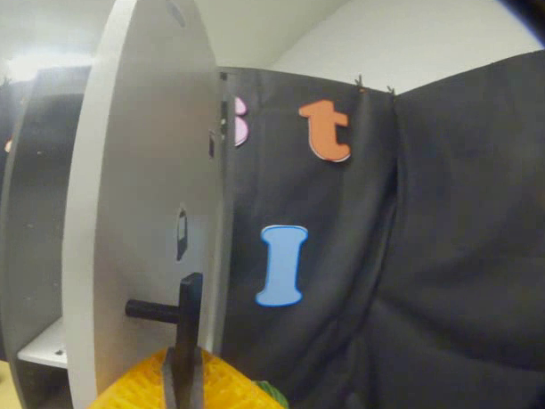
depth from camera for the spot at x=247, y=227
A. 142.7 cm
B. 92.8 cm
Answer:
B.
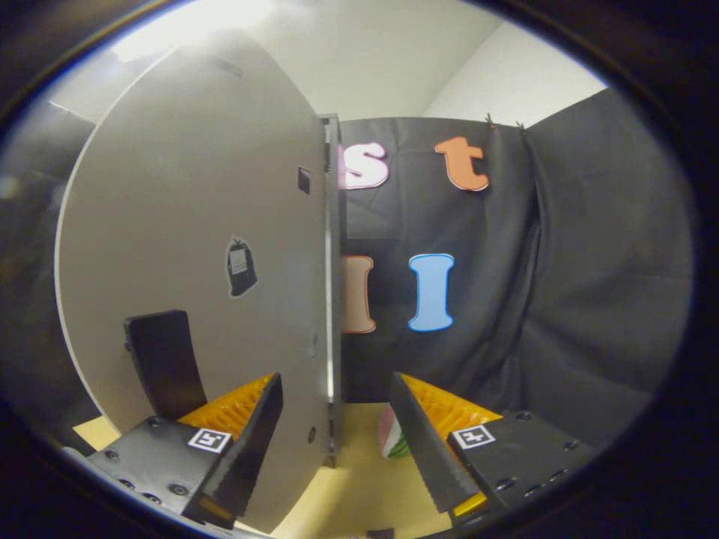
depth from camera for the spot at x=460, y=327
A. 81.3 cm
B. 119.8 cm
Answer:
A.
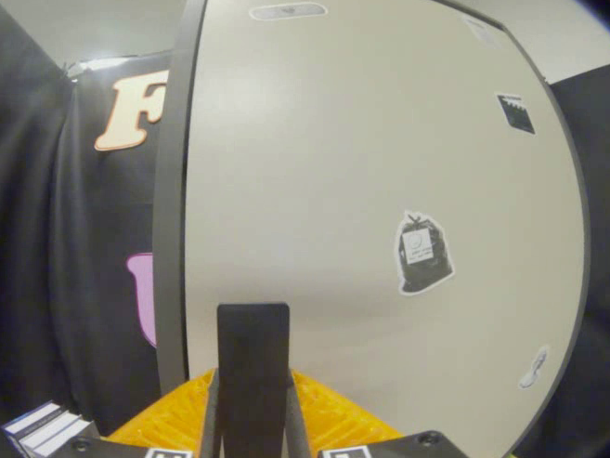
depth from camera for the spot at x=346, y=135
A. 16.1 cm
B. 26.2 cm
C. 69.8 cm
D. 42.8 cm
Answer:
A.
